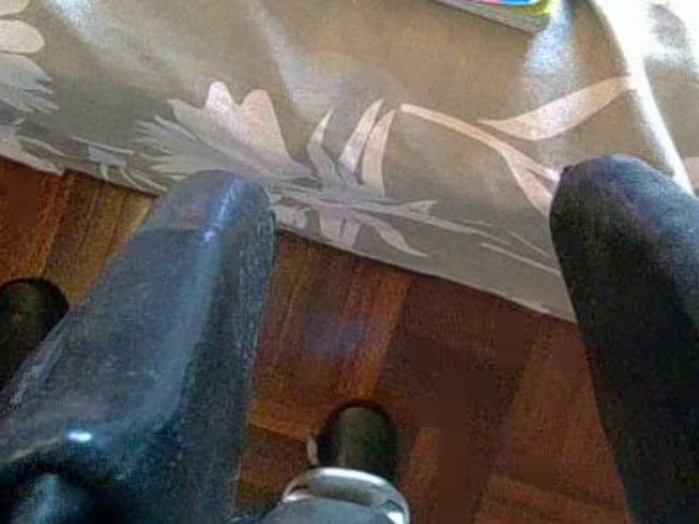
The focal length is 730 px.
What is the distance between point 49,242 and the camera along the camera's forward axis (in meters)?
0.715

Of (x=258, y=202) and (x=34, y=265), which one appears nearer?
(x=258, y=202)

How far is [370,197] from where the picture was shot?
0.323 meters

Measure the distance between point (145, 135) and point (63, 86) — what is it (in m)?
0.041

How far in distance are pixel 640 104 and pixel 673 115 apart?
0.039 ft

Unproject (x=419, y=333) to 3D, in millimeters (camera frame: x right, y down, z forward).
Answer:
(67, 69, 694)

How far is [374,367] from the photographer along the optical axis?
2.285 feet

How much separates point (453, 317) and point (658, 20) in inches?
18.70

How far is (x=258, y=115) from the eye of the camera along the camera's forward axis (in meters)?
0.287

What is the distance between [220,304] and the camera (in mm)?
71

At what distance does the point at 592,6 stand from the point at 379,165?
0.330ft

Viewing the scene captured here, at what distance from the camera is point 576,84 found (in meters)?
0.248

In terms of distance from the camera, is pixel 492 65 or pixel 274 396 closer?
pixel 492 65

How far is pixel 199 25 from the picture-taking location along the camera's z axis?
10.59 inches

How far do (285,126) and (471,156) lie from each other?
7.4cm

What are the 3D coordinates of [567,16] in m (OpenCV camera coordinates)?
(0.075, -0.084, 0.242)

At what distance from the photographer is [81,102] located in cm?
31.8

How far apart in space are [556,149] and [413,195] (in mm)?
68

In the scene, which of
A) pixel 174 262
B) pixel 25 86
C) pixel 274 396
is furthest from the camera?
pixel 274 396

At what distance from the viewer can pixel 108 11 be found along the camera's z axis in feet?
0.900

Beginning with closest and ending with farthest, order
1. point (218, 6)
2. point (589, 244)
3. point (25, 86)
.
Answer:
1. point (589, 244)
2. point (218, 6)
3. point (25, 86)

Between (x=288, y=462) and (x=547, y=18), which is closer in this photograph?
(x=547, y=18)

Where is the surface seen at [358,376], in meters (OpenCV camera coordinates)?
(0.009, 0.110, 0.697)
